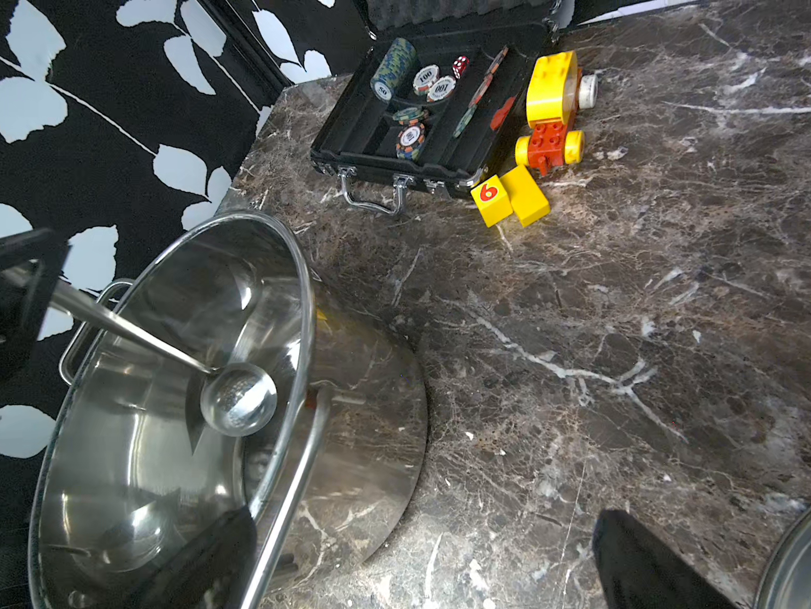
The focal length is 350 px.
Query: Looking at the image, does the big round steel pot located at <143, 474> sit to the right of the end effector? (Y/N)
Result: N
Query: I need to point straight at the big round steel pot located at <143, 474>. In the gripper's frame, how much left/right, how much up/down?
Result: To line the gripper up with the big round steel pot located at <143, 474> in its own frame, it should move 24.0 cm left and 15.6 cm down.
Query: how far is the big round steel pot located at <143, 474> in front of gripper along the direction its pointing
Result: Along where the gripper points, the separation between its tips and the big round steel pot located at <143, 474> is 15.2 cm.
